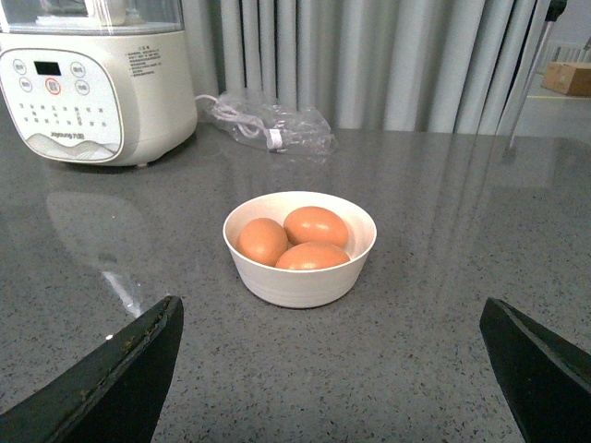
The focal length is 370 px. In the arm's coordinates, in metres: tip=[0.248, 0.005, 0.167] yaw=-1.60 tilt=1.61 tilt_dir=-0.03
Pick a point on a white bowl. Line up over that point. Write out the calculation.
White bowl: at (301, 278)
Spot straight below the gripper: below the image
Error right in the image ≈ -0.006 m
Error up in the image ≈ 0.119 m
Image right, in the arm's axes = (cos(yaw), sin(yaw)) = (cos(-1.60), sin(-1.60)) = (-0.029, -1.000)
Image up, in the arm's axes = (-sin(yaw), cos(yaw)) = (1.000, -0.029)
Move = error right * image right + error up * image up = -0.006 * (-0.029, -1.000) + 0.119 * (1.000, -0.029) = (0.119, 0.003) m
Target = tip + move = (0.248, 0.005) + (0.119, 0.003) = (0.367, 0.008) m
Length of the move = sqrt(0.119^2 + 0.003^2) = 0.119 m
Lined up already (within 0.02 m)? 0.119 >= 0.02, so no
